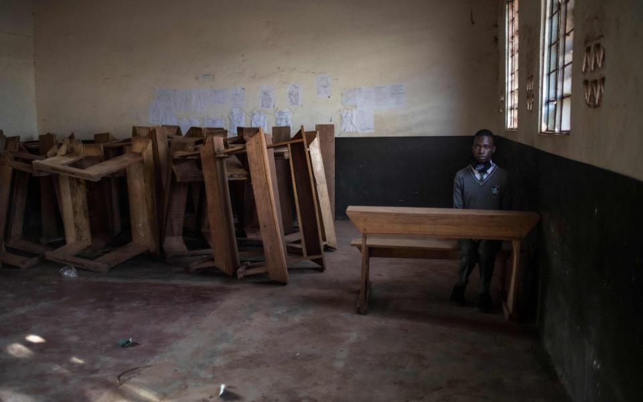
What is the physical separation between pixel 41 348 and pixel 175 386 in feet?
3.93

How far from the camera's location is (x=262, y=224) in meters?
5.27

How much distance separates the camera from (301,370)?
3.44 meters

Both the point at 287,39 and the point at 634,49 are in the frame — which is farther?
the point at 287,39

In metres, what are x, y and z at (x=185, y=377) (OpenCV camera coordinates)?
(-0.81, 1.05, 3.35)

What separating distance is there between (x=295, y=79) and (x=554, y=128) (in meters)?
5.13

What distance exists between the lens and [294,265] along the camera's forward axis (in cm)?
602

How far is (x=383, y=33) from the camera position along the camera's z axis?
320 inches

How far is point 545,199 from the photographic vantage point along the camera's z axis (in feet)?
12.5

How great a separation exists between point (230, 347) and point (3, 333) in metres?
1.70

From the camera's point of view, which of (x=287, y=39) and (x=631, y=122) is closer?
(x=631, y=122)

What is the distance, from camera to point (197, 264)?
5.74 m

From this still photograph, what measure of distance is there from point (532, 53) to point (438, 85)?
3.36 meters

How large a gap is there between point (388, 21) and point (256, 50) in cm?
201

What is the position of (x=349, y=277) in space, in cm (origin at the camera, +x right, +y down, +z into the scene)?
(27, 76, 557)

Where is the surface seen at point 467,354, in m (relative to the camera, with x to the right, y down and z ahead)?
(0.95, 0.99, 3.65)

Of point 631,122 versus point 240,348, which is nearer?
point 631,122

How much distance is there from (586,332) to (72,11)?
29.0 feet

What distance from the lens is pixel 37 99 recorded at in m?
9.09

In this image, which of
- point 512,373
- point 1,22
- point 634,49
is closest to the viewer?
point 634,49

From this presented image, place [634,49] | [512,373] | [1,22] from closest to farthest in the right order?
[634,49]
[512,373]
[1,22]

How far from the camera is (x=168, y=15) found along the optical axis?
28.3ft

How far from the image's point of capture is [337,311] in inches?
179
